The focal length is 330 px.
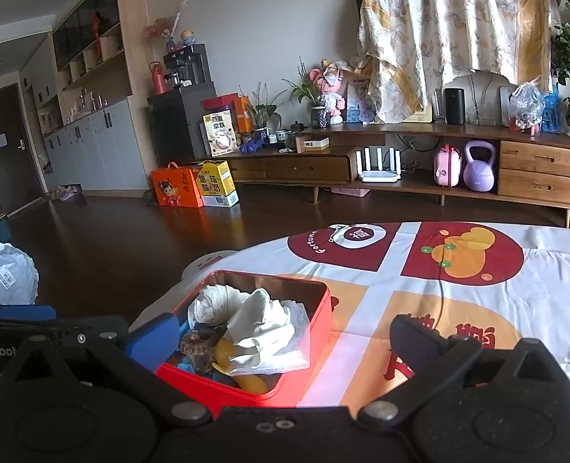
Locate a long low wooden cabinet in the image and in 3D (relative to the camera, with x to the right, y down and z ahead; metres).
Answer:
[425, 148], at (0.863, -0.515, 1.844)

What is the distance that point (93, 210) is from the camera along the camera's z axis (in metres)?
2.995

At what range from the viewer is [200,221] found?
7.105 ft

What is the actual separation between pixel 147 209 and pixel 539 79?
9.687 ft

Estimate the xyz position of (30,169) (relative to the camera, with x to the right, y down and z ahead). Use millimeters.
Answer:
(-4191, -1052, 4098)

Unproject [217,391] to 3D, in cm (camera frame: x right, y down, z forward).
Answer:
(-6.6, 15.4, 28.3)

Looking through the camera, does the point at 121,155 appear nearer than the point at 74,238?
No

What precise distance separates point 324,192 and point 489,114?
122.3 cm

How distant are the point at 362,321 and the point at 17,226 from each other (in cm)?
460.0

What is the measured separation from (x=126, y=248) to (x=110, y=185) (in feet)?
5.212

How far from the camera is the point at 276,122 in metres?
2.290

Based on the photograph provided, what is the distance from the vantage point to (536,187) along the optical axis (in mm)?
1294

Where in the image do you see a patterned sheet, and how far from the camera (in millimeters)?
(446, 26), 1355 millimeters

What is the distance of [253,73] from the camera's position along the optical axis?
2.201 m

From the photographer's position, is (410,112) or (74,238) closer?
(410,112)

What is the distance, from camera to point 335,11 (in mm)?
1701

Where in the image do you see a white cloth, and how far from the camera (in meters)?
(556, 293), 0.365 meters

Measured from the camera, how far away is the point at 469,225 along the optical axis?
591mm

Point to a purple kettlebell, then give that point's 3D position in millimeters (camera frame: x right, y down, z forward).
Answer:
[479, 167], at (1003, -339, 1448)

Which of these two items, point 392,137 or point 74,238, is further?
point 74,238

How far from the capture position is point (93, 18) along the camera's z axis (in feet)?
7.586
